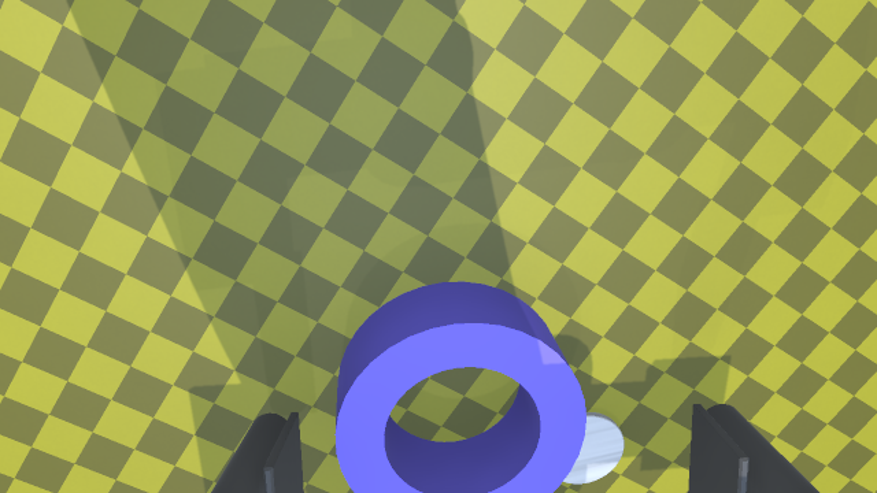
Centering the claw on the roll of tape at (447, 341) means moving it ten millimetres left and twenty-seven millimetres up.
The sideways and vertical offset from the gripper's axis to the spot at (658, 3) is thirty millimetres right and ninety millimetres up.
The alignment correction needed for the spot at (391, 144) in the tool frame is twenty-one millimetres left and sixty-three millimetres up.
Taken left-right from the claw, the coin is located twenty-seven millimetres right.
